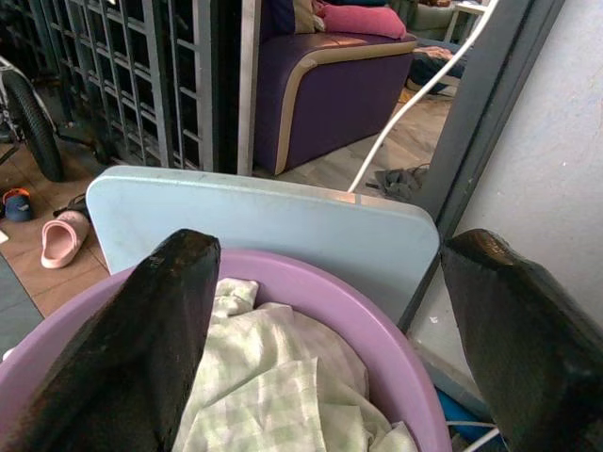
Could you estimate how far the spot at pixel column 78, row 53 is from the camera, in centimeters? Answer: I'd estimate 136.0 centimeters.
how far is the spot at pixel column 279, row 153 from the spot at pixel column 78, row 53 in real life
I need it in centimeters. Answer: I get 80.1 centimeters.
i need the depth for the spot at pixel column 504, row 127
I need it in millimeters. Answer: Maybe 600 millimeters.
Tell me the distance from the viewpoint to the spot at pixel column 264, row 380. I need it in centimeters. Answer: Roughly 29.2 centimeters.
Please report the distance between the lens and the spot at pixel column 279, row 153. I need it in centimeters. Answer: Roughly 140.2 centimeters from the viewpoint.
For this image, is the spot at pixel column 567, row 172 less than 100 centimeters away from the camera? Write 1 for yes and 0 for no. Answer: 1
